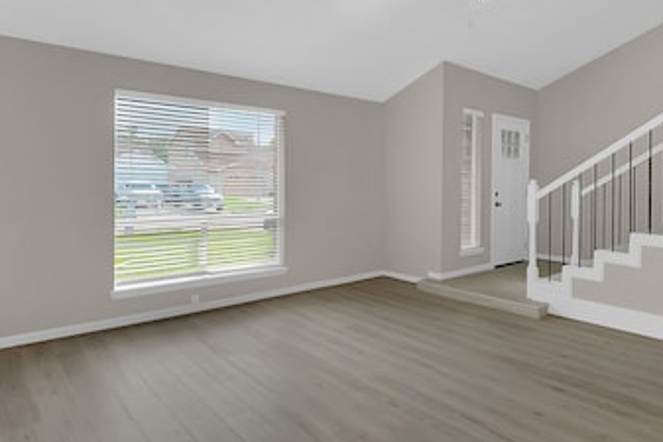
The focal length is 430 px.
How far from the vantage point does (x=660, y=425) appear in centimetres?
249

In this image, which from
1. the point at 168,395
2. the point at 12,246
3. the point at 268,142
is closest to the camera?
the point at 168,395

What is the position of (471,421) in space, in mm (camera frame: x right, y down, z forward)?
(730, 1046, 2485)

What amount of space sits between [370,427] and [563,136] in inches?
222

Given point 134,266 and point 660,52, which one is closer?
point 134,266

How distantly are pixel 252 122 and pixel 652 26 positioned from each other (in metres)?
5.14

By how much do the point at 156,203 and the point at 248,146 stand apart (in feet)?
3.84

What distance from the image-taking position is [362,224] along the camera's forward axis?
18.9 feet

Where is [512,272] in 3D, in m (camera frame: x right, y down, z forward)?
(2.32, 0.61, 5.88)

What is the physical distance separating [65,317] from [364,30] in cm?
375

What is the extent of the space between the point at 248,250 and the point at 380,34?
269 centimetres

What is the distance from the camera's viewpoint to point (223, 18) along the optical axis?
11.3ft

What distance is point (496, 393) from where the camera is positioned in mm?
2794

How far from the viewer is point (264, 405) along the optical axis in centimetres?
261

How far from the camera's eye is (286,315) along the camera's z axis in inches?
170

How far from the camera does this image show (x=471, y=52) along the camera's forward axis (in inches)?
199

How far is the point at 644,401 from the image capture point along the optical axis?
108 inches

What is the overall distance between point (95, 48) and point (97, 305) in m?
2.22

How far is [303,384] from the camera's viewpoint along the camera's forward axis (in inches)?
114

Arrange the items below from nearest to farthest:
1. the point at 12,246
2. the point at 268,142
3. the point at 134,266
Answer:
the point at 12,246, the point at 134,266, the point at 268,142

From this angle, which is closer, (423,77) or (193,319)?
(193,319)

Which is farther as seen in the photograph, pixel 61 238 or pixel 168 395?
pixel 61 238

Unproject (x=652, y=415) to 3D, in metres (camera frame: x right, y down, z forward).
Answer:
(1.74, 1.04, 2.59)
